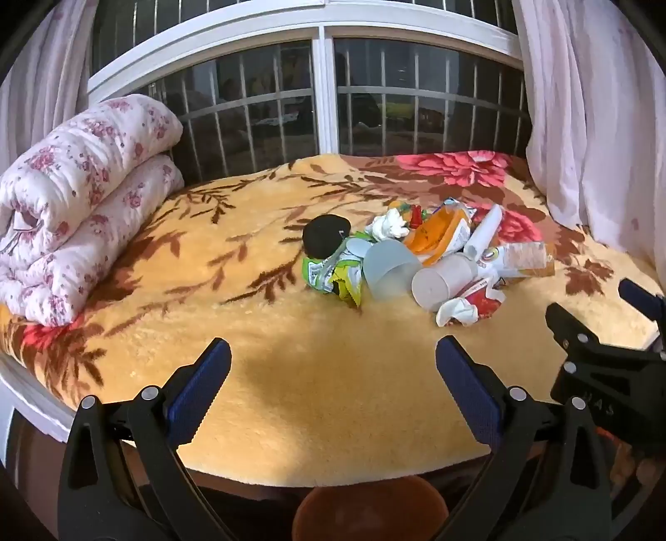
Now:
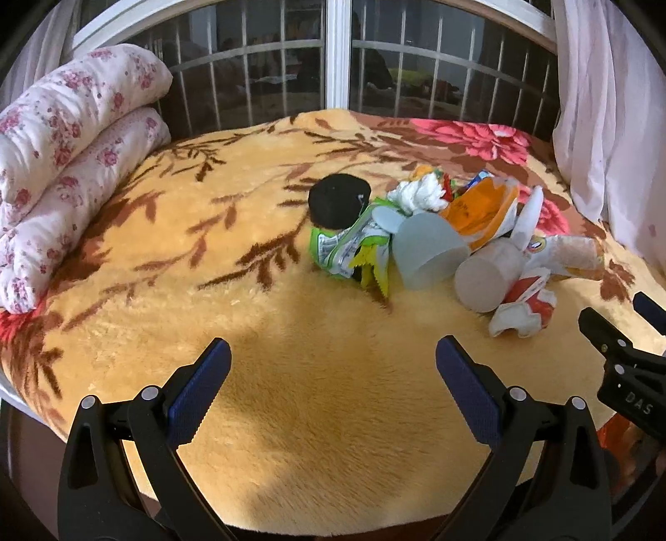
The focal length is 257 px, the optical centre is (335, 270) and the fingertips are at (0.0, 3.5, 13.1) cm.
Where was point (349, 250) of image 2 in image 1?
[329, 271]
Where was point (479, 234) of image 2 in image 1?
[433, 252]
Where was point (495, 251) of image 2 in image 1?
[447, 263]
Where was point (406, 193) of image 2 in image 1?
[376, 226]
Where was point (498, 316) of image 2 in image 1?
[442, 311]
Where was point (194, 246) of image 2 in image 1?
[214, 275]
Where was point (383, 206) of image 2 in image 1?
[356, 238]
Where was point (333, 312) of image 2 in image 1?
[319, 317]
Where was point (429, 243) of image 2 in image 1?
[385, 262]
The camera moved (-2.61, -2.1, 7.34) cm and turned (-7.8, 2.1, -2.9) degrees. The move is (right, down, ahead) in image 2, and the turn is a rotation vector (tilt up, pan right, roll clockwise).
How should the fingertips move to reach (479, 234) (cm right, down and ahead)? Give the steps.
Match in image 1: (433, 252)
Lens distortion: too large to triangulate
Estimated depth ≈ 20.2 cm
Right of the camera ≈ 12.9 cm
Down from the camera ≈ -3.2 cm
Offset = (right, down, depth) - fingertips = (12.9, -3.2, 20.2) - (0.0, 3.5, 13.1) = (12.9, -6.7, 7.1) cm
Would the fingertips close on that exact spot? no
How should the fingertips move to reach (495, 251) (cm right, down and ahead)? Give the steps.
Match in image 1: (447, 263)
Lens distortion: too large to triangulate
Estimated depth ≈ 18.1 cm
Right of the camera ≈ 13.2 cm
Down from the camera ≈ -1.6 cm
Offset = (right, down, depth) - fingertips = (13.2, -1.6, 18.1) - (0.0, 3.5, 13.1) = (13.2, -5.1, 5.0) cm
Would the fingertips close on that exact spot? no
